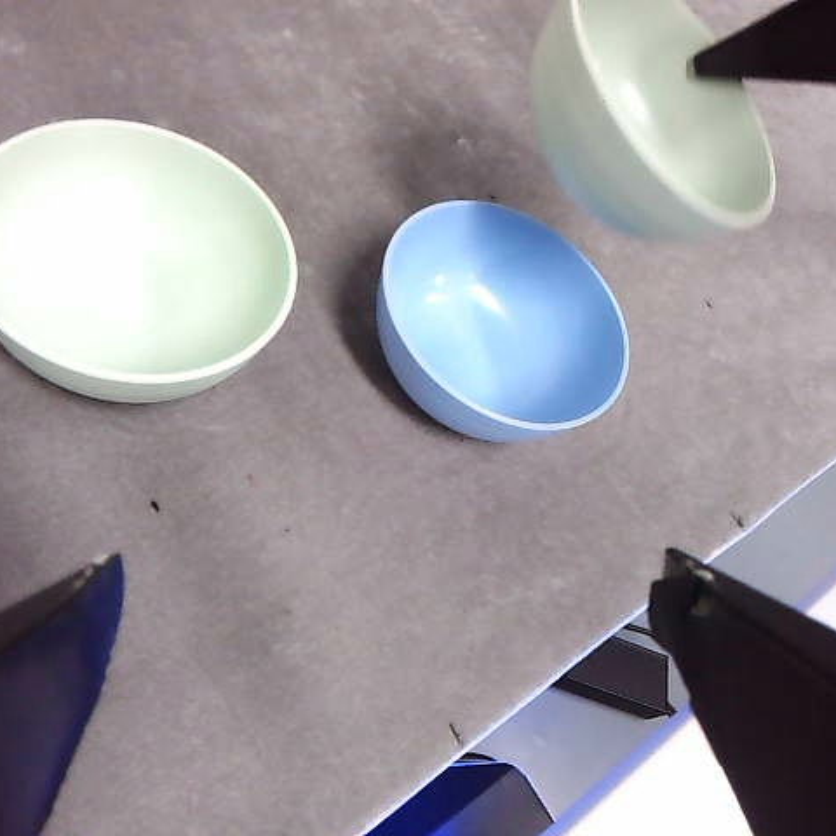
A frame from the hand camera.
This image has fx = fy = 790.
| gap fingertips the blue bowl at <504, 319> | 335 millimeters. |
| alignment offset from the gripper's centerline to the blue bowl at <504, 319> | 64 millimeters to the right; 33 millimeters down. |
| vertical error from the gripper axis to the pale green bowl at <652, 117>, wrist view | 74 millimeters up. |
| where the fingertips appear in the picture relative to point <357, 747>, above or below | Above. |
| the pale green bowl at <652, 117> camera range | 425 millimeters. |
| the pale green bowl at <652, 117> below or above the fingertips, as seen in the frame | Above. |
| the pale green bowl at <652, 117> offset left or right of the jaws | 139 millimeters to the right. |
